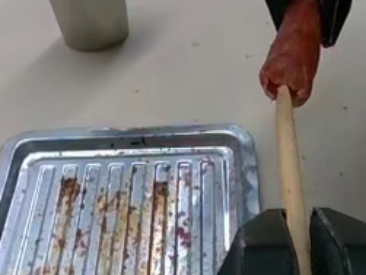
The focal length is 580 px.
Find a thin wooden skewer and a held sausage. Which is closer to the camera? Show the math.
Thin wooden skewer: at (287, 160), depth ≈ 12.1 cm
Held sausage: at (293, 41), depth ≈ 16.9 cm
Compare the depths: 12.1 < 16.9
Answer: thin wooden skewer
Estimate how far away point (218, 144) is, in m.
0.326
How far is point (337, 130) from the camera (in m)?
0.339
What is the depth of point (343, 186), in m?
0.311
